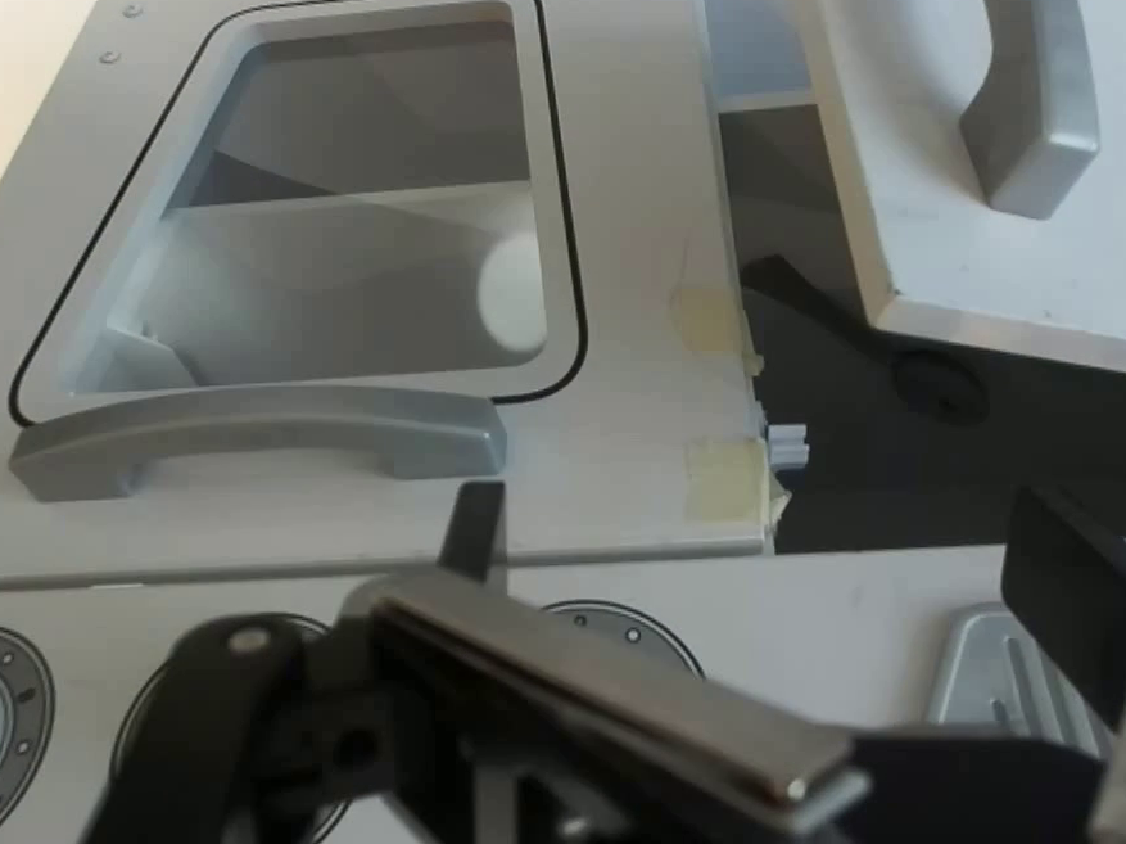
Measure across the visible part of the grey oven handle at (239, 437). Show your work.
Physical span ≈ 12.3 cm
Endpoints: (13, 451), (500, 422)
Apparent span = √((500 − 13)² + (451 − 422)²) = 488 px
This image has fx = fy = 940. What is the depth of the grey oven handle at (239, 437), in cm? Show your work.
Depth = focal length × physical span / apparent span = 940 × 12.3 / 488 = 23.7 cm
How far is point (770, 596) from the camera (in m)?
0.21
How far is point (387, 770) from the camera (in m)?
0.12
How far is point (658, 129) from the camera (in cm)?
31.4
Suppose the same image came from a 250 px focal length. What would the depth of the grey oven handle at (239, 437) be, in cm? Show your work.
Depth = focal length × physical span / apparent span = 250 × 12.3 / 488 = 6.3 cm
